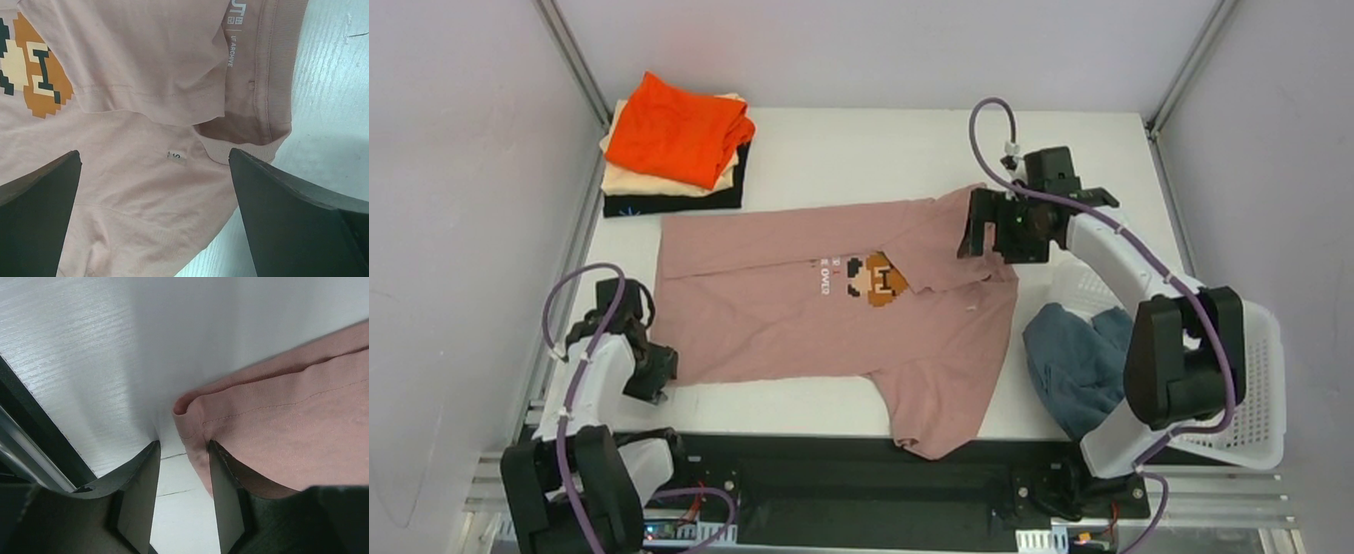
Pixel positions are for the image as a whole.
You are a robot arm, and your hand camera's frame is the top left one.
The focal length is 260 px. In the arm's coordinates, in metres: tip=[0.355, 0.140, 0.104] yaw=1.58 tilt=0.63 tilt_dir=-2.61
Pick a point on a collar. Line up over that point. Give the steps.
Collar: at (263, 68)
Going straight down, the gripper lands at: (185, 117)
Gap right in the image ≈ 0.054 m
Gap up in the image ≈ 0.039 m
Image right, in the arm's axes = (cos(yaw), sin(yaw)) = (cos(1.58), sin(1.58)) = (-0.009, 1.000)
Image up, in the arm's axes = (-sin(yaw), cos(yaw)) = (-1.000, -0.009)
Move = gap right · image right + gap up · image up = 0.054 · (-0.009, 1.000) + 0.039 · (-1.000, -0.009) = (-0.039, 0.054) m
Goal = tip + move = (0.355, 0.140) + (-0.039, 0.054) = (0.316, 0.194) m
Distance to move = √((-0.039)² + 0.054²) = 0.067 m
Lined up before moving (within 0.02 m)? 0.067 ≥ 0.02, so no
